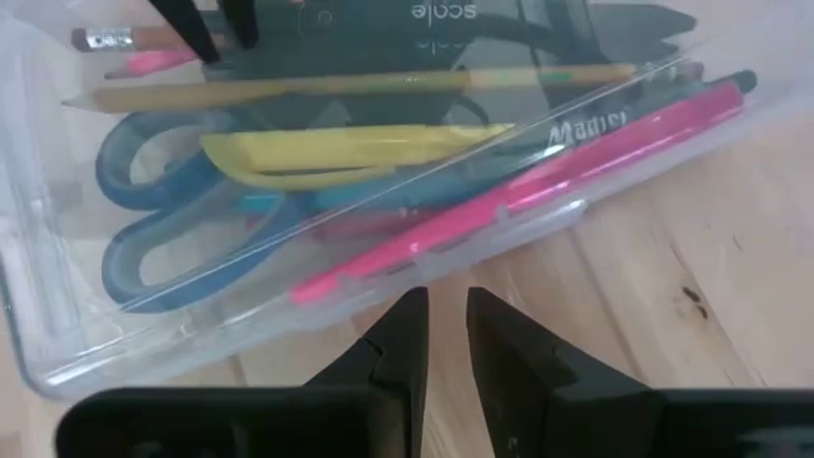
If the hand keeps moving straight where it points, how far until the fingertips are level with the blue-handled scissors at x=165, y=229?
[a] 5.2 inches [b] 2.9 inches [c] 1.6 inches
[c] 1.6 inches

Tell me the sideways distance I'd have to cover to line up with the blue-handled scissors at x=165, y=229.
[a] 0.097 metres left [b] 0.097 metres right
[a] 0.097 metres left

